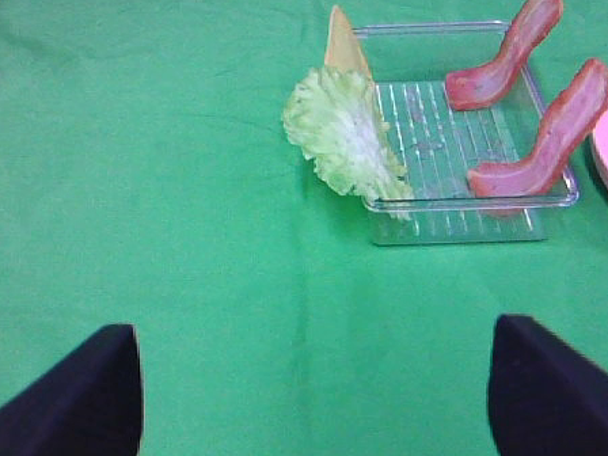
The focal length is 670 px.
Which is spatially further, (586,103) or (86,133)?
(86,133)

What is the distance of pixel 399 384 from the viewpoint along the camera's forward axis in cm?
39.0

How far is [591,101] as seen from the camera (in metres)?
0.411

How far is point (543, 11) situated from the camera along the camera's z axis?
47.0 cm

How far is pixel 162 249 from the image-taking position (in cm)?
45.5

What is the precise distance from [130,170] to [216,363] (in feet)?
0.581

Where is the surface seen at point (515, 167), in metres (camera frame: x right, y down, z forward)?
(0.149, -0.043, 0.472)

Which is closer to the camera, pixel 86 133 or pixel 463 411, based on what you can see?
pixel 463 411

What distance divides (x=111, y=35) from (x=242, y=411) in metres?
0.388

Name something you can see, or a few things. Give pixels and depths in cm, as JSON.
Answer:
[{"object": "yellow cheese square", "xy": [345, 44], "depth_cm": 47.9}]

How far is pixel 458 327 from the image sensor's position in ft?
1.354

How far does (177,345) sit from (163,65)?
27.8cm

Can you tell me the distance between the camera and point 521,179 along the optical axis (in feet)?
1.521

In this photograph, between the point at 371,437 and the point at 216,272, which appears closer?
the point at 371,437

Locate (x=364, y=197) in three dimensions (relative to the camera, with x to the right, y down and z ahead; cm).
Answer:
(3.8, -1.9, 41.5)

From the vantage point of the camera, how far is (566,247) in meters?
0.449

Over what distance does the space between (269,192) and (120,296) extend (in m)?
0.127

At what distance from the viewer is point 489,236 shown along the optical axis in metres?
0.454
